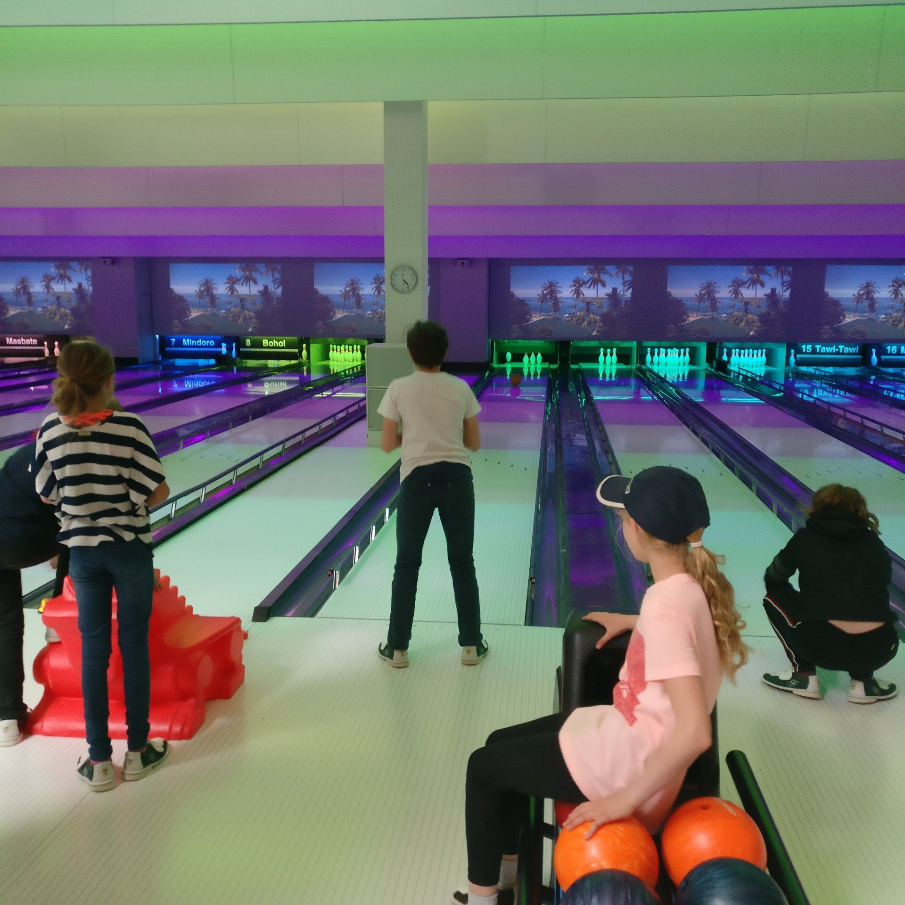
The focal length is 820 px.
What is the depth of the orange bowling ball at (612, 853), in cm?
131.1
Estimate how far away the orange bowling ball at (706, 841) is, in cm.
133.9
